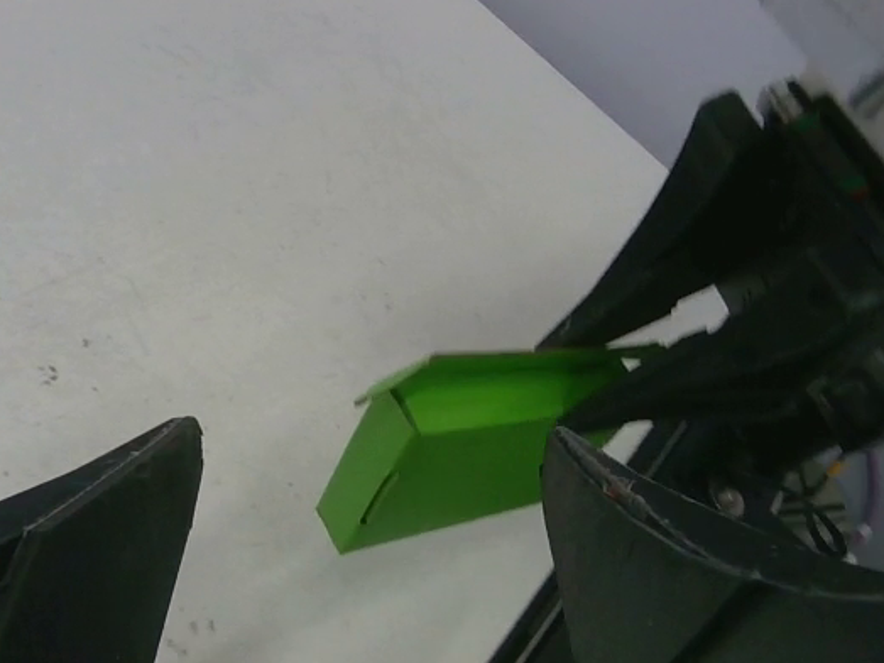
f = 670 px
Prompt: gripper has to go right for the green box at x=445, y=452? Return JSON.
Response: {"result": true}

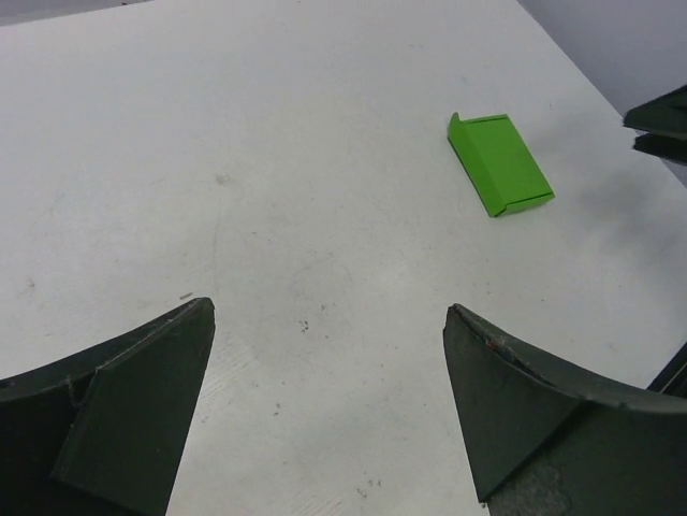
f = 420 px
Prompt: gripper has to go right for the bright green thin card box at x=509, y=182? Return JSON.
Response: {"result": true}

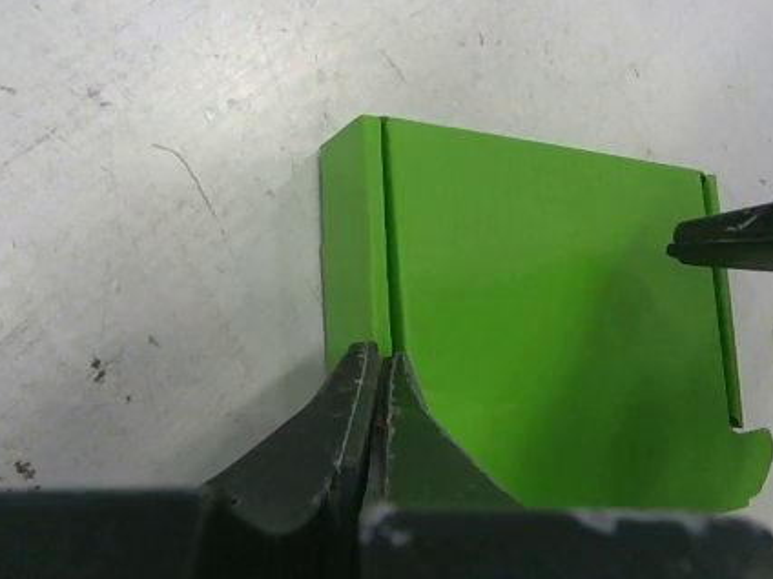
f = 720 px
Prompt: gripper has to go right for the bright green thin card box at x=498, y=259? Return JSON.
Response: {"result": true}

